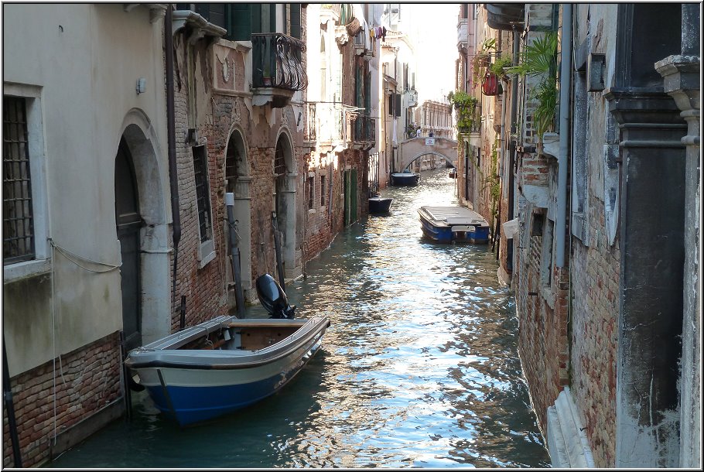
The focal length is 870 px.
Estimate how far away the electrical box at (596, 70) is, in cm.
494.1
